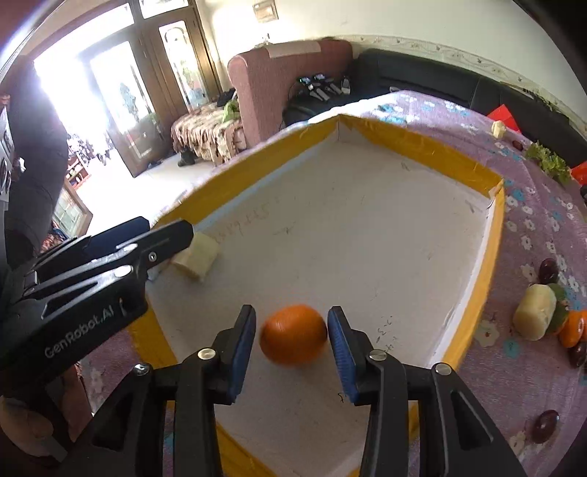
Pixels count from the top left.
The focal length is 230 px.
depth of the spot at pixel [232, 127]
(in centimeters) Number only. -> 132.3
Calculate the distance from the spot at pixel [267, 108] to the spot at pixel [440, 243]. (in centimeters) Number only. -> 124.5
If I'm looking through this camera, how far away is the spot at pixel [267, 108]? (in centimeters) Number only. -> 107.1
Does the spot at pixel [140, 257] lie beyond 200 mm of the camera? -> Nope.
